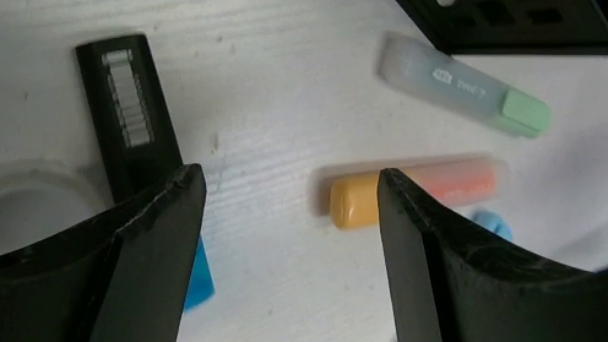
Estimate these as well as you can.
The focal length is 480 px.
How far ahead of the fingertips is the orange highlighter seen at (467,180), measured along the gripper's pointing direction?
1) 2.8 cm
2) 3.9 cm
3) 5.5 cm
3
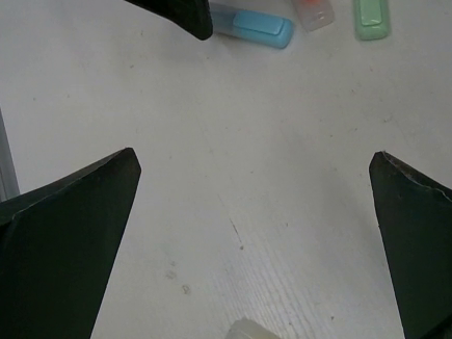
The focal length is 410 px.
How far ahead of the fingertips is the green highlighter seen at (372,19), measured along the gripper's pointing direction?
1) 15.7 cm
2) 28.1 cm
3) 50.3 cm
1
